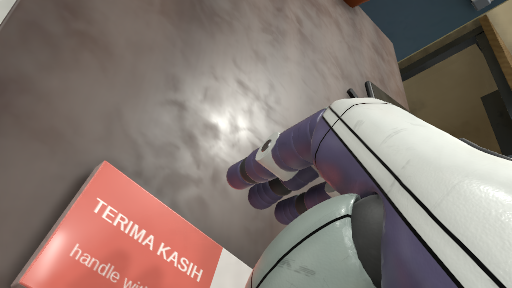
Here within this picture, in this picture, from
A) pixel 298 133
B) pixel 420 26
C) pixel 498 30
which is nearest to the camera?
pixel 298 133

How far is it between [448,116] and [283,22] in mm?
1859

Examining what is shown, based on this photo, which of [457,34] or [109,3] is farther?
[457,34]

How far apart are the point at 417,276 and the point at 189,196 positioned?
0.653 feet

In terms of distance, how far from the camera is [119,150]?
0.23m

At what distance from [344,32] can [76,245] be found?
0.51 meters

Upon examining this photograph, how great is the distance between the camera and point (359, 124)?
4.17 inches

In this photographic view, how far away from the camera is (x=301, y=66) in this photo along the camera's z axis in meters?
0.44

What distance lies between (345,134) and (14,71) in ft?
0.58

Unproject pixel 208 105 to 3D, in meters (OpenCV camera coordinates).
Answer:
(-0.036, -0.029, 0.298)

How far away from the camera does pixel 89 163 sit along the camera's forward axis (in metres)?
0.21

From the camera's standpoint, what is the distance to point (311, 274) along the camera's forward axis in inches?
3.17

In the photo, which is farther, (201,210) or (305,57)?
(305,57)

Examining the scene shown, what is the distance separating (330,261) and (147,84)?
0.21 meters

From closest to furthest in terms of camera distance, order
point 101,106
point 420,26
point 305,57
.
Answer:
1. point 101,106
2. point 305,57
3. point 420,26

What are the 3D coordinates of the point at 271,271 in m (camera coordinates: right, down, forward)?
(0.003, 0.028, 0.087)

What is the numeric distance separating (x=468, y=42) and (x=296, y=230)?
5.814ft

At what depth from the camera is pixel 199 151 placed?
272mm

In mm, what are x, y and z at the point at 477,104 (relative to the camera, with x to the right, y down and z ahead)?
(1105, -197, 1955)

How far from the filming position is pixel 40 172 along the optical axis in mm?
189

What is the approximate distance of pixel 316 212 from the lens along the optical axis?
3.45 inches

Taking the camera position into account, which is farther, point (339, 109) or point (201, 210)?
point (201, 210)

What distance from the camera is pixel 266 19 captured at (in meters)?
0.42
